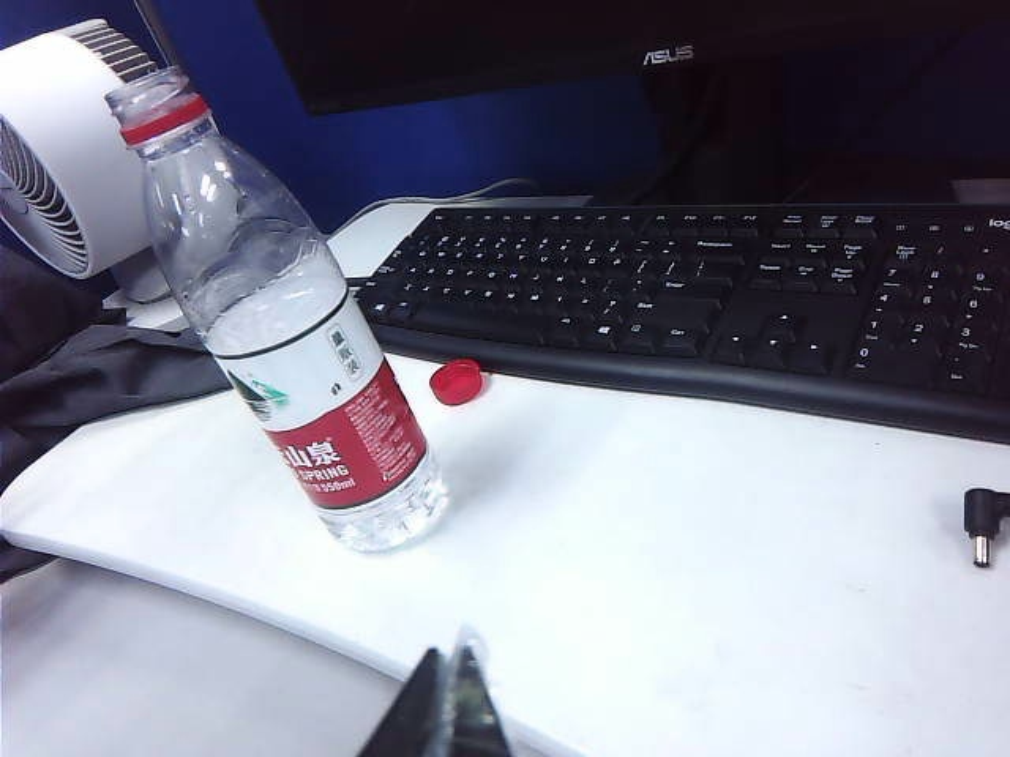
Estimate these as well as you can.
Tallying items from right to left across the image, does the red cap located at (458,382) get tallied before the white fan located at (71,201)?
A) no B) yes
B
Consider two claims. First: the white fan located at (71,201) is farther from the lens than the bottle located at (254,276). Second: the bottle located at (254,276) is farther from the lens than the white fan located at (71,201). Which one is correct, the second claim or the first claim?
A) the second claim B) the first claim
B
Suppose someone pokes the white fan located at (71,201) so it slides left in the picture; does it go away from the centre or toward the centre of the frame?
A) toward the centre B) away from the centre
B
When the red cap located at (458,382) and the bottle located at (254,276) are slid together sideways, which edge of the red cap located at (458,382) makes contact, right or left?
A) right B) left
B
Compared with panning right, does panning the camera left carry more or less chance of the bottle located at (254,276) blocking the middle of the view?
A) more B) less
A
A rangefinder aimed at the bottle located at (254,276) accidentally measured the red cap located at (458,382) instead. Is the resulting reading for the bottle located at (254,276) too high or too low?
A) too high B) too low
A
